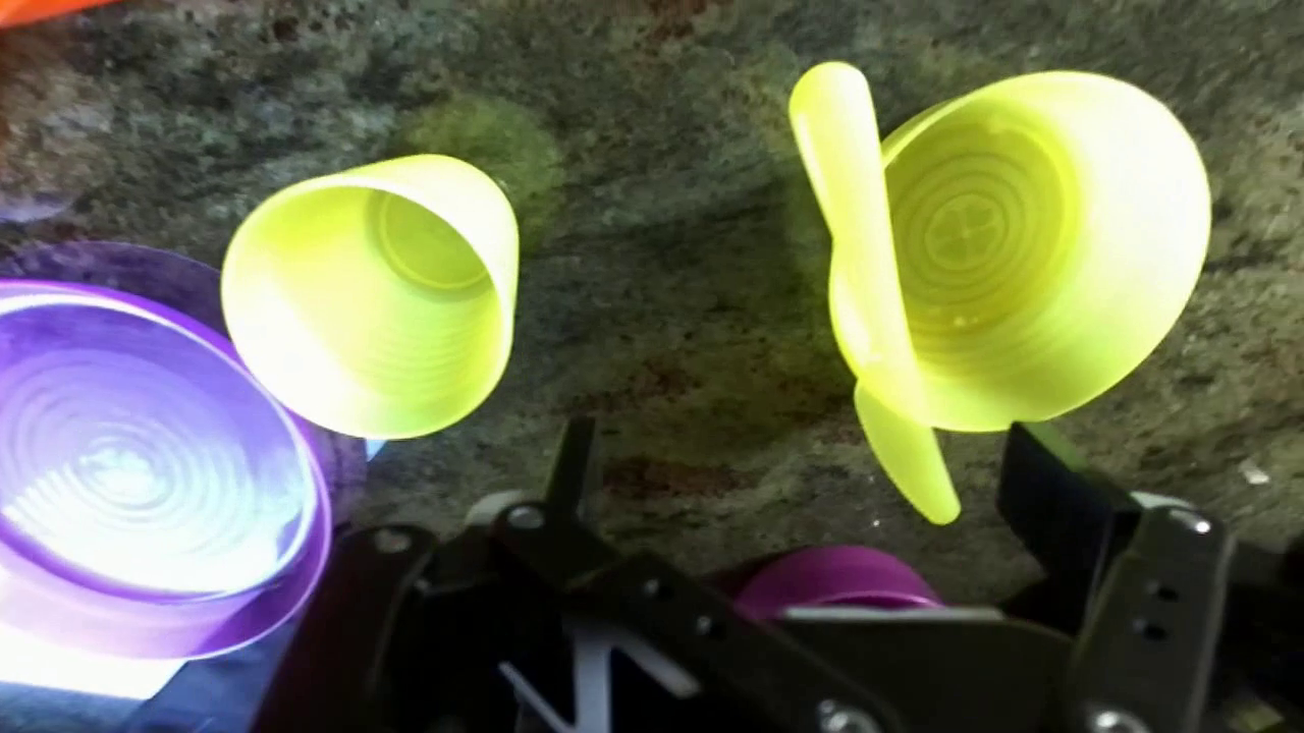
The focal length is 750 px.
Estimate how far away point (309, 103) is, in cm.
25.8
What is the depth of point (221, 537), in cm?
33.8
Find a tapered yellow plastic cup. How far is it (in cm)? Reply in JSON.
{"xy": [371, 304], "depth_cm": 26.3}
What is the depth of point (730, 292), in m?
0.293
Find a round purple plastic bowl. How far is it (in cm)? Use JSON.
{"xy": [834, 579], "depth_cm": 31.7}
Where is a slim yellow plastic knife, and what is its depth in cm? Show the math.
Position in the image: (871, 295)
Edges: (830, 305), (900, 290)
Size in the image = √((900 − 830)² + (305 − 290)²) = 72 px
Real size ≈ 2.2 cm
Distance from the camera = focal length × real size / size in the image = 750 × 2.2 / 72 = 22.9 cm
